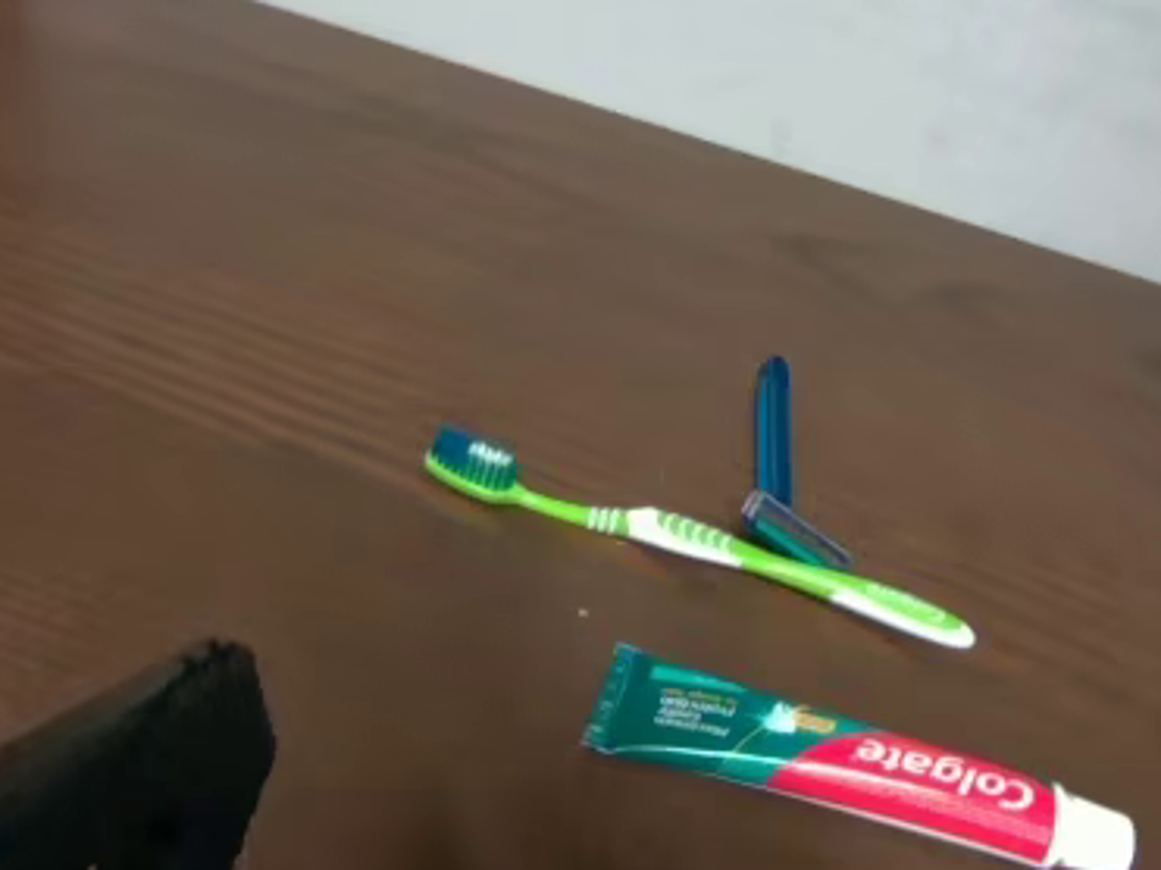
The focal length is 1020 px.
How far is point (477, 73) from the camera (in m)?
0.618
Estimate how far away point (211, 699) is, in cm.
8.7
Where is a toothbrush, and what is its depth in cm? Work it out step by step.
Position in the image: (470, 464)
Edge pixels: (432, 450), (966, 646)
Span in the image = √((966 - 432)² + (646 - 450)²) = 569 px
True span ≈ 18.4 cm
Depth = focal length × true span / span in the image = 1020 × 18.4 / 569 = 33.0 cm
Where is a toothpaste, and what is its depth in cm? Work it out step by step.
Position in the image: (677, 718)
Edge pixels: (853, 812), (880, 729)
Span in the image = √((880 - 853)² + (812 - 729)²) = 87 px
True span ≈ 2.2 cm
Depth = focal length × true span / span in the image = 1020 × 2.2 / 87 = 25.8 cm
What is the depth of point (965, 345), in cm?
49.2
